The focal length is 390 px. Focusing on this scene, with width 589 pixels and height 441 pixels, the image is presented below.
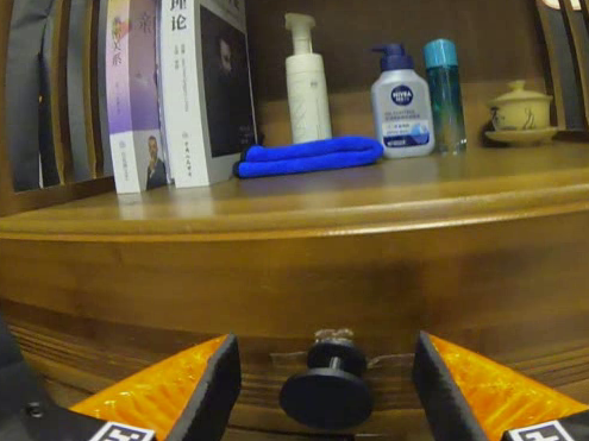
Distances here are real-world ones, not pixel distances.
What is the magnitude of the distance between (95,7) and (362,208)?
38.9cm

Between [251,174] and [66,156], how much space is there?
18.3cm

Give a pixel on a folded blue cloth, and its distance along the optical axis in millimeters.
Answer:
(309,156), 341 millimeters

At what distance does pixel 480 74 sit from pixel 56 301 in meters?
0.52

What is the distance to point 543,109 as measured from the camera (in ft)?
1.10

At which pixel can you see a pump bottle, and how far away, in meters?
(305, 84), 0.376 meters

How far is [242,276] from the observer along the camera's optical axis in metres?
0.18

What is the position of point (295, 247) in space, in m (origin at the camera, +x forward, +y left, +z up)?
(0.169, 0.000, -0.014)

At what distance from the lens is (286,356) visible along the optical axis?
0.18m

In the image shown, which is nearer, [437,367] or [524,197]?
[437,367]

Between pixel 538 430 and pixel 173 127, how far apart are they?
335 mm

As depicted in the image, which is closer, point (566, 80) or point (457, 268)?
point (457, 268)

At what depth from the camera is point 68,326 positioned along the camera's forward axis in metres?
0.22

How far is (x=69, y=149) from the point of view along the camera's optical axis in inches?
12.71

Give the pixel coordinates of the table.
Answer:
[398, 190]

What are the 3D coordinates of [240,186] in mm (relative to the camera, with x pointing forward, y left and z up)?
(299, 42, 30)

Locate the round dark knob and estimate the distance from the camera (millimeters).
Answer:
(325, 388), 140 millimeters

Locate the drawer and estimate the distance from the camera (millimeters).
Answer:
(384, 297), 166 millimeters

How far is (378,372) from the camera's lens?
174mm

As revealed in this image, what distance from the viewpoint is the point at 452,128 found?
1.215 feet

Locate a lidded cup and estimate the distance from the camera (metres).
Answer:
(521, 111), 0.342 metres

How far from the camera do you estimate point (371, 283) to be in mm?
165

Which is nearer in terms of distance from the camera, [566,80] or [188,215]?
[188,215]
